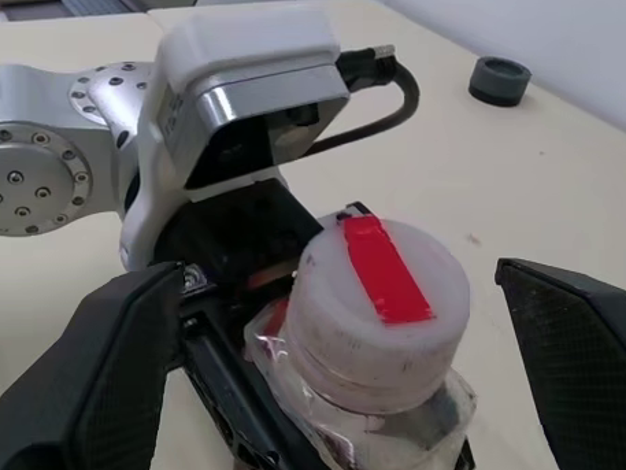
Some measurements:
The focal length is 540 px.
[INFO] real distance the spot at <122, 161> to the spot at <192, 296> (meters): 0.077
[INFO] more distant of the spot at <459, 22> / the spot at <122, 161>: spot at <459, 22>
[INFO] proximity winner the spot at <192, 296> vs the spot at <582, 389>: spot at <582, 389>
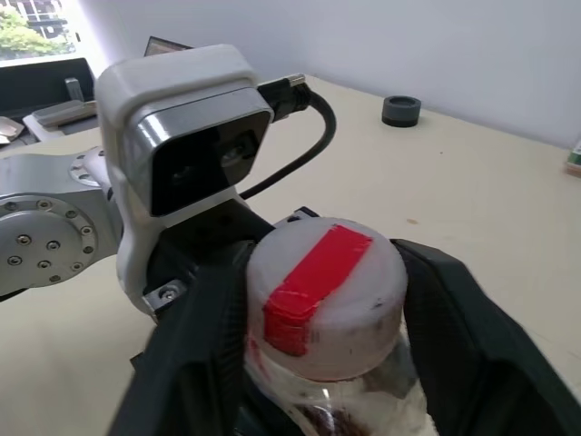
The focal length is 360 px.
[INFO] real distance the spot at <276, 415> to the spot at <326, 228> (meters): 0.061
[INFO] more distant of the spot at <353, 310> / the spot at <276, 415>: spot at <276, 415>
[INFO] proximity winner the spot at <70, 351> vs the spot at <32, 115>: spot at <70, 351>
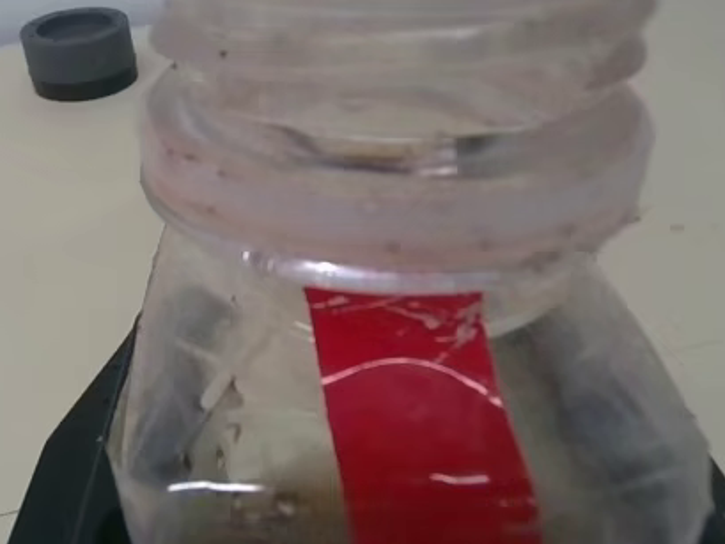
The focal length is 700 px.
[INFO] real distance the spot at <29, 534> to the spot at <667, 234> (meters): 0.242
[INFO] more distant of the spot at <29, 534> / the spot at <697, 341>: spot at <697, 341>
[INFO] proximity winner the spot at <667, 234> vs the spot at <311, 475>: spot at <311, 475>
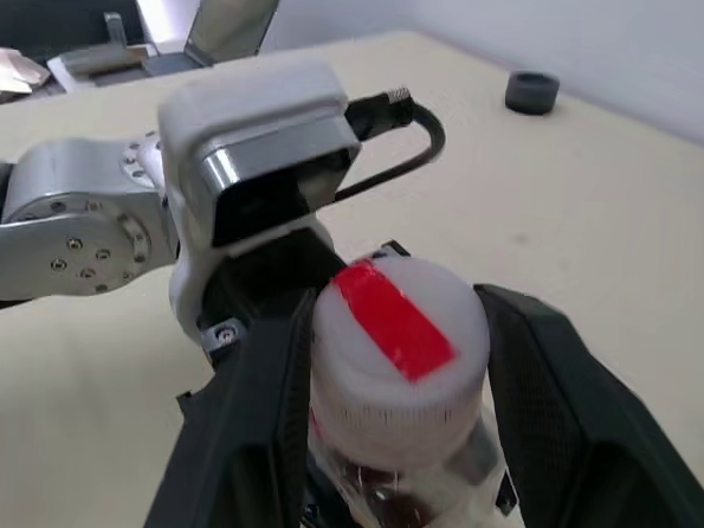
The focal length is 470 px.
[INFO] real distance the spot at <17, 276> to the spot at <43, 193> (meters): 0.038
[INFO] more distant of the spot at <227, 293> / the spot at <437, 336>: spot at <227, 293>
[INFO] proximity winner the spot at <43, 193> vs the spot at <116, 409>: spot at <43, 193>
